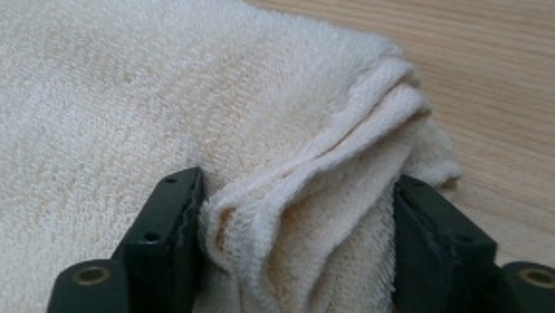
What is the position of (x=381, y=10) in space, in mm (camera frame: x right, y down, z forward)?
(35, -50, 148)

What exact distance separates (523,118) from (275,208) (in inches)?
3.16

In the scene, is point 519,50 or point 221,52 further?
point 519,50

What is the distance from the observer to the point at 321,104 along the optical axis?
0.089 meters

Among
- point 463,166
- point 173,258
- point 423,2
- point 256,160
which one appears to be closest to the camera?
point 173,258

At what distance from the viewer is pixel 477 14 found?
137 mm

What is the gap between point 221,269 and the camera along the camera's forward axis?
0.082 metres

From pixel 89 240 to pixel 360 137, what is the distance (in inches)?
2.28

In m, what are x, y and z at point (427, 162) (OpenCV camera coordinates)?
(0.035, 0.001, 0.099)

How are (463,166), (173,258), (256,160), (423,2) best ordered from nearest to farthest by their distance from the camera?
(173,258)
(256,160)
(463,166)
(423,2)

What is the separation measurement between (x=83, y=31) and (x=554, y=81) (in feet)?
0.402

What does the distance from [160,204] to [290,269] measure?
28 millimetres

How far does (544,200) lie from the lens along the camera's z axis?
0.106 m

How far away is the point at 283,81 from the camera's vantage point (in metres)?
0.091

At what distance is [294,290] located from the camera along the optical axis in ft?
0.260

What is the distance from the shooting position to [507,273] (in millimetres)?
64

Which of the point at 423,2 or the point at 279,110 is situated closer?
the point at 279,110

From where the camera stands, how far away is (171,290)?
0.221ft

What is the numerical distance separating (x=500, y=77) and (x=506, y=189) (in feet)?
0.114

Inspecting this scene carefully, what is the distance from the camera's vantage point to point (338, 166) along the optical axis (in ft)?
0.274

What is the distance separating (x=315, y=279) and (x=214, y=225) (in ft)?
0.073

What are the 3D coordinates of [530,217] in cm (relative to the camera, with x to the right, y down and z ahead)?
(6.2, 1.5, 10.5)

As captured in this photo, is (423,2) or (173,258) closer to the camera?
(173,258)
